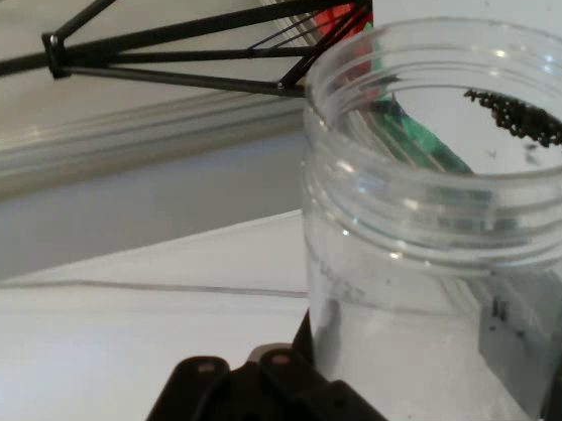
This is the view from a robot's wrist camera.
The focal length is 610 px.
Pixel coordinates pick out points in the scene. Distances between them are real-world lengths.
- Pixel (13, 192) from pixel (219, 99), distance?
- 38.3 centimeters.
- depth from camera for pixel (13, 192)
- 105.5 centimeters.
- Find the distance between pixel (129, 26) and pixel (26, 65).
- 94.4 centimeters.
- How far off is pixel (141, 166) from whoever took this picture?
- 106.3 centimeters.
- Pixel (141, 166) and pixel (244, 253): distance?
- 32.0 centimeters.
- how about pixel (244, 253), is it farther than 140 centimeters from the camera
Answer yes or no.
- No.
- What is the range offset of pixel (129, 26) behind pixel (103, 116)?
- 66.0 centimeters.
- Ranking pixel (219, 99) and pixel (26, 65) by distance from the camera, which comes out farther?
- Pixel (219, 99).
